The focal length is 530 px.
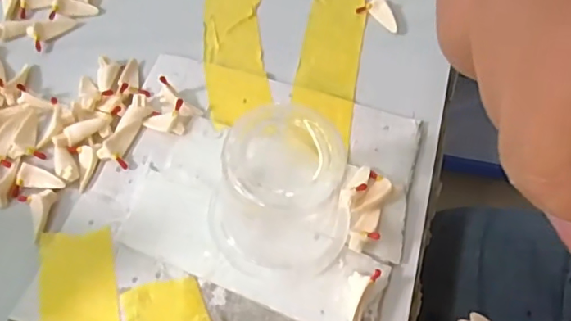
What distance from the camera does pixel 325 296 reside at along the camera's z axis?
0.138 metres

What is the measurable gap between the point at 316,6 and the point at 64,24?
9.0cm

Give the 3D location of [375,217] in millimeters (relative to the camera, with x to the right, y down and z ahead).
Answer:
(25, 16, 148)

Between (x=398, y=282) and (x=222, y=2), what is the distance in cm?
11.6

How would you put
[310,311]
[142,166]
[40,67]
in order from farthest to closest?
[40,67]
[142,166]
[310,311]

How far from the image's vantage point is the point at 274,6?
194mm

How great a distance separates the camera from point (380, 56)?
0.602 feet

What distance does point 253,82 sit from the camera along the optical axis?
174 mm

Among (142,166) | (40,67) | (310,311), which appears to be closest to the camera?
(310,311)

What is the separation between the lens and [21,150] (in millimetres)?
159

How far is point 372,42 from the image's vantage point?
0.612 feet

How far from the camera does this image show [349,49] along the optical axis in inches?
7.26

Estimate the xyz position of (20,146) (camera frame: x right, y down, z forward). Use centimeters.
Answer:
(-8.1, -0.4, 15.9)

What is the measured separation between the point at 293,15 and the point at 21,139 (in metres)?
0.100

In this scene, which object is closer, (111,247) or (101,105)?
(111,247)

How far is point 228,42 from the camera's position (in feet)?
0.609

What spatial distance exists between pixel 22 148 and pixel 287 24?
97mm

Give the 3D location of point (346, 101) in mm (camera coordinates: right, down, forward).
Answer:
(20, -19, 172)

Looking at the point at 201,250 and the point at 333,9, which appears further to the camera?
the point at 333,9

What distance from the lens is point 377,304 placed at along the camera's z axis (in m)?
0.141

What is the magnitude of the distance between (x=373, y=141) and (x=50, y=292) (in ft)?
0.332

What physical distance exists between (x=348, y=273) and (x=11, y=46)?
13.9cm

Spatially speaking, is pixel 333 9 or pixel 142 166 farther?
pixel 333 9
